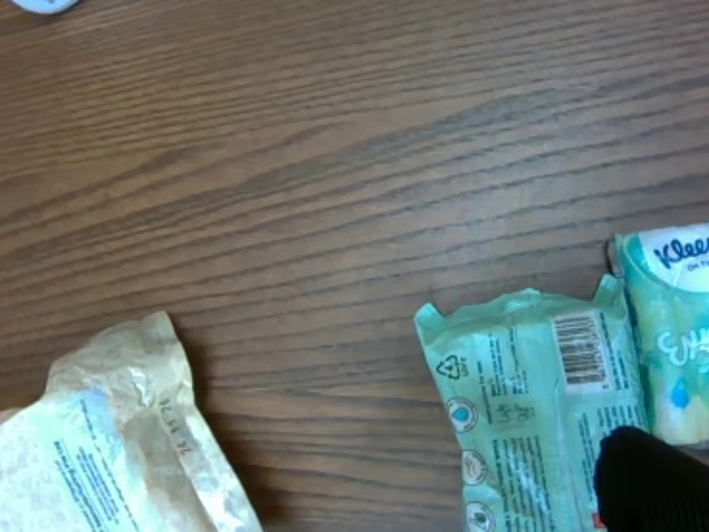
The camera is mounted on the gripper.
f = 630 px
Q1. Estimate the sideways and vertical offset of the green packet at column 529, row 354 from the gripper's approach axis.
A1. right by 0.085 m, then down by 0.069 m

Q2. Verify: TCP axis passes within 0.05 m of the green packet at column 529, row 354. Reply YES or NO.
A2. NO

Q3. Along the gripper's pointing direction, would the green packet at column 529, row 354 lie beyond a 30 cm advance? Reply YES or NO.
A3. NO

